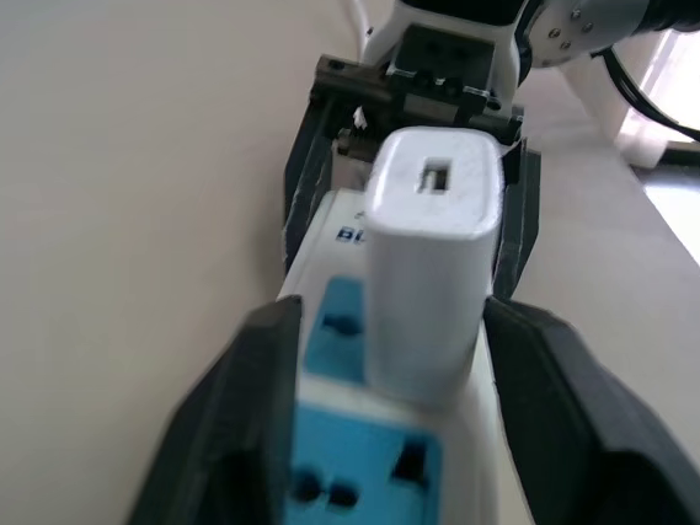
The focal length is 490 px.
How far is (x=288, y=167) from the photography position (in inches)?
6.38

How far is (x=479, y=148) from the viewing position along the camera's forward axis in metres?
0.100

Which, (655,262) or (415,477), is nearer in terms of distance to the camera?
(415,477)

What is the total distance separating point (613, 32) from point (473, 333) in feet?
0.768

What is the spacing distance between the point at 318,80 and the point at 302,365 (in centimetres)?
10.7

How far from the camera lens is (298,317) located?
3.81 inches

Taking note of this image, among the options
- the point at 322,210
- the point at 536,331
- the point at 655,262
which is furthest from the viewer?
the point at 655,262

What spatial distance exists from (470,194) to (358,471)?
0.057 metres

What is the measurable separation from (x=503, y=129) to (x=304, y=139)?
0.224 ft

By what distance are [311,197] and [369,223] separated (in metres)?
0.076

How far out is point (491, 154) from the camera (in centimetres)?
9.8

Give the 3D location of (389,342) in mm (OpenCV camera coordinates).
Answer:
(8, 16, 97)

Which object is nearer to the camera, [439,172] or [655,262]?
[439,172]

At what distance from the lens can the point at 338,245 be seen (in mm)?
138

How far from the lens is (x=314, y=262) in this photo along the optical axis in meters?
0.132

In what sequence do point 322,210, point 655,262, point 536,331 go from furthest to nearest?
point 655,262 → point 322,210 → point 536,331

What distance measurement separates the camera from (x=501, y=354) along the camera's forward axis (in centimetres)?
9.1

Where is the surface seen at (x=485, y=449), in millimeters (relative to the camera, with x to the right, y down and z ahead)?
(28, 39, 99)

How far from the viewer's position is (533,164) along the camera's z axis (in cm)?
16.5

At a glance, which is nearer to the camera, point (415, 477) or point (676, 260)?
point (415, 477)

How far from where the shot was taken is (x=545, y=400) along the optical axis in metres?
0.072

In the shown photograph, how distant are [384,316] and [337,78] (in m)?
0.107

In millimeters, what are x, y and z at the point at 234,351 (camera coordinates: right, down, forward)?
(-18, 14, 76)
